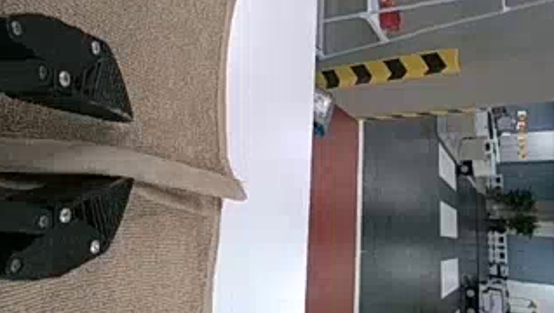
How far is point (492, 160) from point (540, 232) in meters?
5.57

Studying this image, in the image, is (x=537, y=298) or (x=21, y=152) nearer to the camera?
(x=21, y=152)

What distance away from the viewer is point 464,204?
8.32 m

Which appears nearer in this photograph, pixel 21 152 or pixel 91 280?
pixel 21 152

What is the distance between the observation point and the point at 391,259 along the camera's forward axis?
3703 mm

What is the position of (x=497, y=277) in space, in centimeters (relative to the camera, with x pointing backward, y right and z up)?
(-1186.7, 671.4, -369.2)

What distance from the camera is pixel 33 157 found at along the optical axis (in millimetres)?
158

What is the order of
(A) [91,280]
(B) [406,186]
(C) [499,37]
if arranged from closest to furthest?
(A) [91,280], (C) [499,37], (B) [406,186]

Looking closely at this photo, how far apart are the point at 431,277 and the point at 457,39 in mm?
4084

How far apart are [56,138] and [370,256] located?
326.7 cm

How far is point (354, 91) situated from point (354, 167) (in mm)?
839

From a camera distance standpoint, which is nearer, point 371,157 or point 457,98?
point 457,98

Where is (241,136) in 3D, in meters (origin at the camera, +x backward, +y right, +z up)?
(-0.328, -0.031, 0.018)

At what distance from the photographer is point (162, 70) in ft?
0.80

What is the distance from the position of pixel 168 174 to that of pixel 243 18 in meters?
0.18

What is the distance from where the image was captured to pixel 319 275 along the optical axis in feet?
8.01

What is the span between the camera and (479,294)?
7.77 meters

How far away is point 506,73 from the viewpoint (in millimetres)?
1945

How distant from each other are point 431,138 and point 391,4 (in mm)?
4166

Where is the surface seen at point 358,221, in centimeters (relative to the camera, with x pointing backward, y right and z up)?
(-301.9, 63.2, -51.2)

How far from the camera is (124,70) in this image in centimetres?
21.9

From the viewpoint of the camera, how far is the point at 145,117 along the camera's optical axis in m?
0.23

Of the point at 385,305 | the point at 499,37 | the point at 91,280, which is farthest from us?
the point at 385,305
